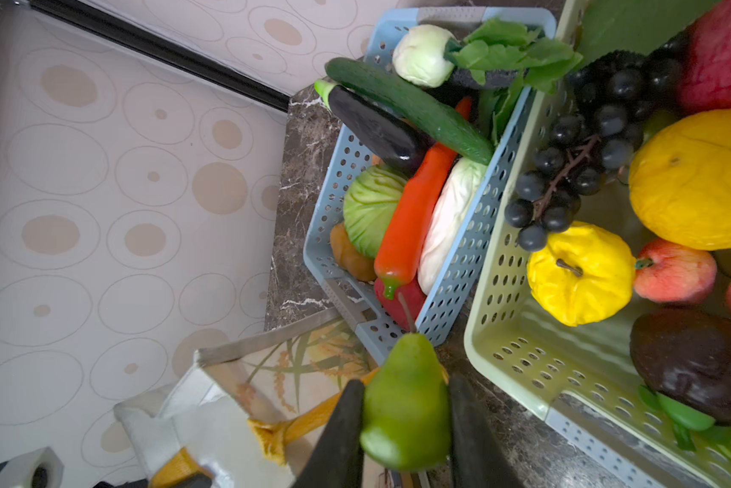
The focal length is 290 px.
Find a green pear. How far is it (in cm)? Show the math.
Position in the image: (406, 405)
Endpoints: (363, 404), (449, 401)
Size in pixels = √((449 − 363)² + (404 − 401)²) = 86 px
True size ≈ 2.5 cm
Distance = focal length × true size / size in pixels = 290 × 2.5 / 86 = 8.4 cm
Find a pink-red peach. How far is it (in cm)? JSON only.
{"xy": [676, 270], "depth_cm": 17.1}
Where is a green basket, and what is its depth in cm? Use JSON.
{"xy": [542, 358], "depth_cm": 22.2}
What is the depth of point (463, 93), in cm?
27.8
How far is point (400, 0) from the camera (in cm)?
38.1
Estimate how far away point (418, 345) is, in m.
0.094
